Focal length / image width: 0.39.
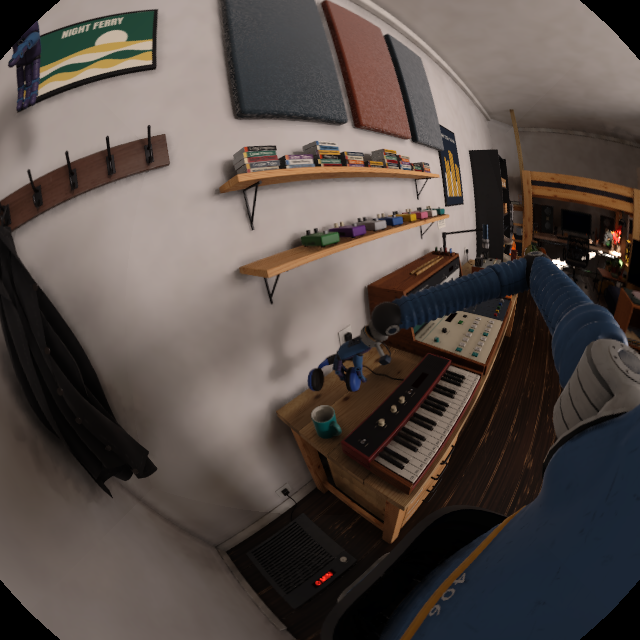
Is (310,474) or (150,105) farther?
(310,474)

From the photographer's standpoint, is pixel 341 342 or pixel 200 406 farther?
pixel 341 342

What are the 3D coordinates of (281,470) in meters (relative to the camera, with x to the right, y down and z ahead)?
(-0.193, 0.755, 1.079)

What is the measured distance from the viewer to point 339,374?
730mm

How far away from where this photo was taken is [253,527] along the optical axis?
3.352 ft

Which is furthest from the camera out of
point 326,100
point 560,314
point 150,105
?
point 326,100

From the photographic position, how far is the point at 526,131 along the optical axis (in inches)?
107.12

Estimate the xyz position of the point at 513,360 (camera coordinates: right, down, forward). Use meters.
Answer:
(1.870, 0.391, 1.870)

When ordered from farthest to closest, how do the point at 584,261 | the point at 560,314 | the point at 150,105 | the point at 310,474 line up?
the point at 584,261
the point at 310,474
the point at 150,105
the point at 560,314

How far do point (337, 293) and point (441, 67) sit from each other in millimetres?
2749

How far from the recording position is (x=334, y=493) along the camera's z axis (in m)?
1.141

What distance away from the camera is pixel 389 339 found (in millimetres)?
1200

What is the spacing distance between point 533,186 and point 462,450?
12.825 feet

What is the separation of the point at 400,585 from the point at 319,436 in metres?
0.793

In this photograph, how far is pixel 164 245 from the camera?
22.35 inches

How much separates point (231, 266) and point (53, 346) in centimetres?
57.1

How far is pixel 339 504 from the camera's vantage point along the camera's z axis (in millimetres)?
1177

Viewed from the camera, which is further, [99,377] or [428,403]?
[428,403]

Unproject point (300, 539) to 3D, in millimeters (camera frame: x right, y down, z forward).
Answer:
(-103, 1161, 949)

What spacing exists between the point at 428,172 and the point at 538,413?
190.0cm

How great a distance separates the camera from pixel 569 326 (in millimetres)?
229

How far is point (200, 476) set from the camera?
776mm

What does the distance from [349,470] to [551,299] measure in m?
0.696
